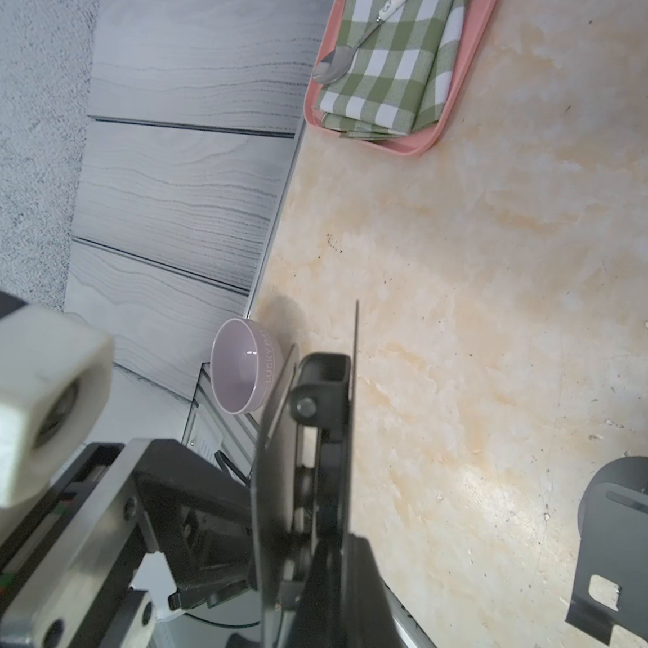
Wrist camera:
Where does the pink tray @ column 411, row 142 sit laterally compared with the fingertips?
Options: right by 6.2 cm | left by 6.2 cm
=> right by 6.2 cm
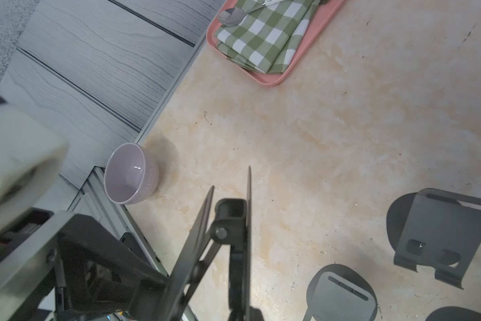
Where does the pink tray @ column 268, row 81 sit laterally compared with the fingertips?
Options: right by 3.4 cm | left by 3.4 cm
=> right by 3.4 cm
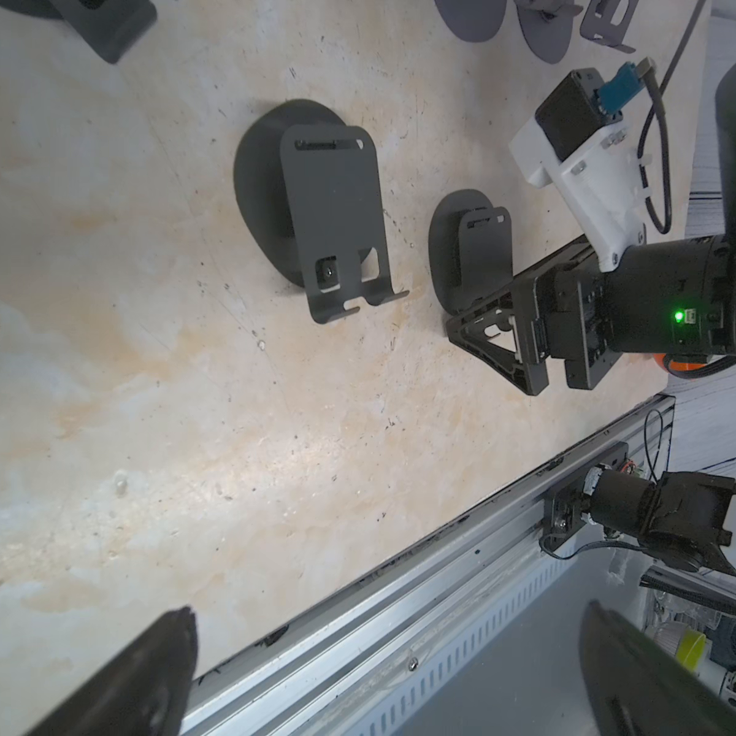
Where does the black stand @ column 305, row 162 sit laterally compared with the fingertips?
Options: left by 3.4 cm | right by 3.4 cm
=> left by 3.4 cm
